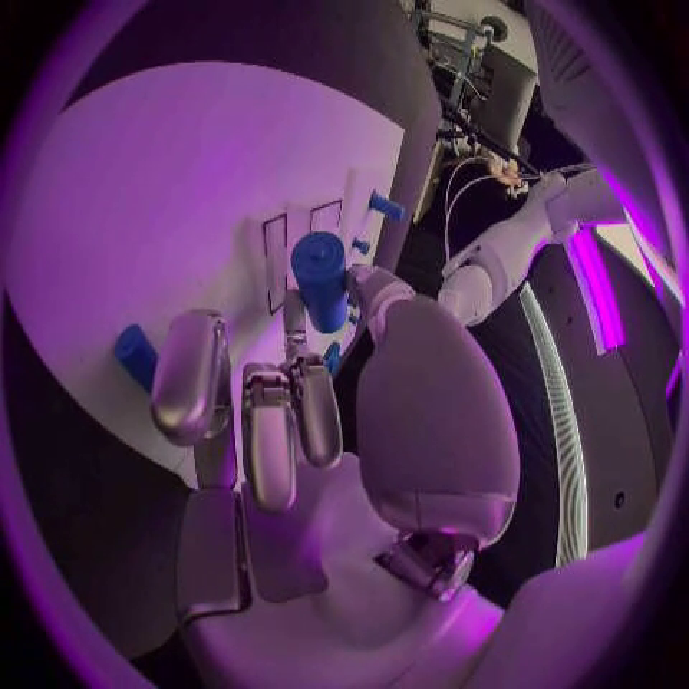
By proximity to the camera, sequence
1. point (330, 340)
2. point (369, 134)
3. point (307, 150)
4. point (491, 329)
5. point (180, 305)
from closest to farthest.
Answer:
point (180, 305)
point (307, 150)
point (369, 134)
point (330, 340)
point (491, 329)

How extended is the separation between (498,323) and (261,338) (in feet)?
7.490

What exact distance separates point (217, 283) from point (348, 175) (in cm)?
13.9

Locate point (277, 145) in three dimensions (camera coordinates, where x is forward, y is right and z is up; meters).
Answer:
(0.084, -0.035, 0.089)

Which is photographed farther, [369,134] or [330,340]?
[330,340]

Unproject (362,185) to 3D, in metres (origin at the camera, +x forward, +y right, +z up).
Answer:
(0.185, 0.024, 0.138)

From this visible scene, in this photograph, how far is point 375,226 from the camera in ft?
0.915

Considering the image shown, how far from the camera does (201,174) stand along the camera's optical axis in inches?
2.30

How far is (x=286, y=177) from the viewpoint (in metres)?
0.100

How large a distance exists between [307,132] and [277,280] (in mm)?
83

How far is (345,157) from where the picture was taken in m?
0.140

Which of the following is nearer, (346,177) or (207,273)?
(207,273)

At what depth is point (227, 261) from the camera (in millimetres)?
93

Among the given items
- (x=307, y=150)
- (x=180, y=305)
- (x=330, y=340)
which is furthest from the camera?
(x=330, y=340)

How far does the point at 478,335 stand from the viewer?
1.488 meters

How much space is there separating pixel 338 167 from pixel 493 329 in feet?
6.829

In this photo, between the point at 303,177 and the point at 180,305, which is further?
the point at 303,177

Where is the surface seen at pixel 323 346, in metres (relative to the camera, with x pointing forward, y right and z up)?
(0.311, -0.027, -0.005)

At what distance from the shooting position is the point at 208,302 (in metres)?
0.091

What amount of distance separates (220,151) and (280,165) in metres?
0.040

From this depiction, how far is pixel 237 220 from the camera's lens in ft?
0.284

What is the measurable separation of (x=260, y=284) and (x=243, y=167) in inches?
2.50

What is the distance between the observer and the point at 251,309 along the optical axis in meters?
0.127
